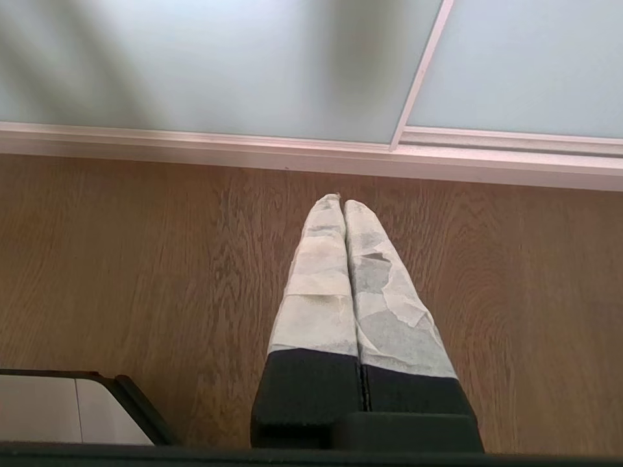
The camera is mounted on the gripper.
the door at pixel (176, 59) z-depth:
57.4 centimeters.
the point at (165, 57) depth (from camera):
57.3 centimeters.
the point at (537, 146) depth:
73.3 centimeters.
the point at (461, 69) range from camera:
56.9 centimeters.
